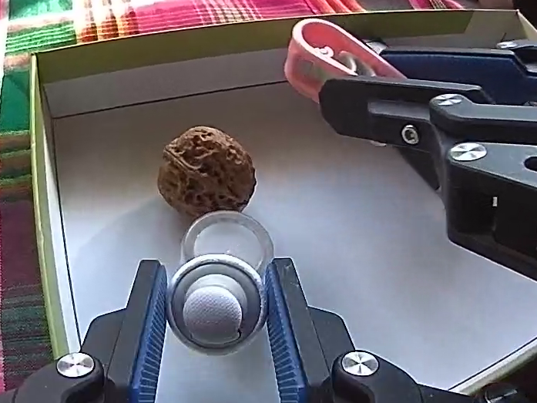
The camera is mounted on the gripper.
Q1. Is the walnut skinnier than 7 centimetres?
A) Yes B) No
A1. A)

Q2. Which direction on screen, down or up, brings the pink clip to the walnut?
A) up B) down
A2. B)

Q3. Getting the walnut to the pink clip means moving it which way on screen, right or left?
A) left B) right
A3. B)

